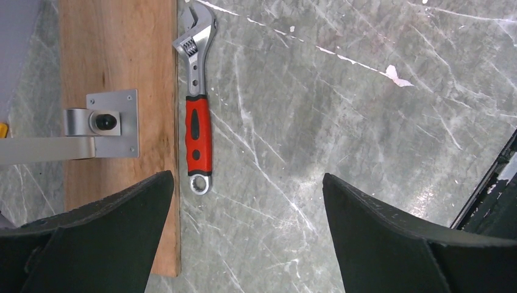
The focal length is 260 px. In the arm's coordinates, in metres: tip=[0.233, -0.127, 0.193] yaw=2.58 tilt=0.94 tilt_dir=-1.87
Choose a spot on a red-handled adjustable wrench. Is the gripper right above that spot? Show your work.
Red-handled adjustable wrench: at (198, 127)
Going straight down, the gripper lands at: (303, 163)
Gap right in the picture ≈ -0.137 m
Gap up in the picture ≈ 0.045 m
Picture right, in the arm's axes = (cos(yaw), sin(yaw)) = (cos(2.58), sin(2.58)) = (-0.846, 0.533)
Picture up, in the arm's axes = (-sin(yaw), cos(yaw)) = (-0.533, -0.846)
Move = gap right × picture right + gap up × picture up = -0.137 × (-0.846, 0.533) + 0.045 × (-0.533, -0.846) = (0.092, -0.111) m
Goal = tip + move = (0.233, -0.127) + (0.092, -0.111) = (0.325, -0.238) m
Length of the move = √(0.092² + (-0.111)²) = 0.144 m
Lined up (within 0.02 m)? 0.144 ≥ 0.02, so no
